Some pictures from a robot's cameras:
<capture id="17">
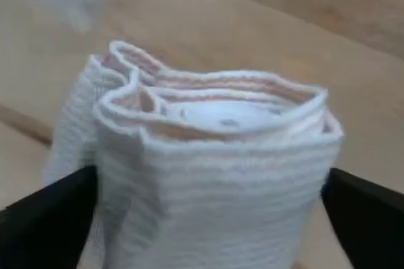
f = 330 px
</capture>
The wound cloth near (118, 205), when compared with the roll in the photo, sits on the left.
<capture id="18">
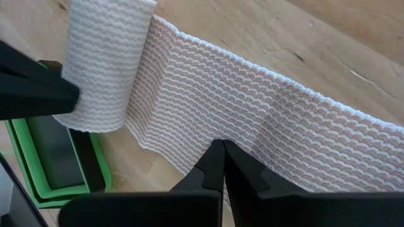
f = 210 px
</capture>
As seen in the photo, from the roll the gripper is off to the right.
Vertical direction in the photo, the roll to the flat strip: down.
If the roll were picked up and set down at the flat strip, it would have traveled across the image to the right.
